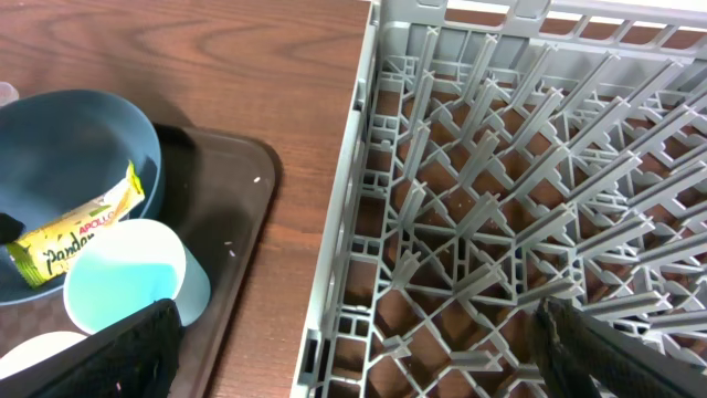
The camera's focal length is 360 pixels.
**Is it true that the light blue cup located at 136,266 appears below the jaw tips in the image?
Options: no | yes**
no

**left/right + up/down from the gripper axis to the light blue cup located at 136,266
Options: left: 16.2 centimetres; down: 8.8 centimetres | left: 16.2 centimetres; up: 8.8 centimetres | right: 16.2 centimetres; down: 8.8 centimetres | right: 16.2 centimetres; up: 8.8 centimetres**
left: 16.2 centimetres; down: 8.8 centimetres

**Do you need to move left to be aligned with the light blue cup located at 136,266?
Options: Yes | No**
Yes

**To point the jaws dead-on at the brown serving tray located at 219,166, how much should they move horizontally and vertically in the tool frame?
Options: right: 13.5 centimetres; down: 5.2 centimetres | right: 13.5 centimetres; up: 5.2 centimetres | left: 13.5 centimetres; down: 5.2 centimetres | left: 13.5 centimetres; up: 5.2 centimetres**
left: 13.5 centimetres; down: 5.2 centimetres

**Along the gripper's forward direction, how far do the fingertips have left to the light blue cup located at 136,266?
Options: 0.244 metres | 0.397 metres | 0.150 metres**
0.150 metres

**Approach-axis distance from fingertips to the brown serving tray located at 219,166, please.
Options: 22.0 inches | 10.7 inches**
10.7 inches

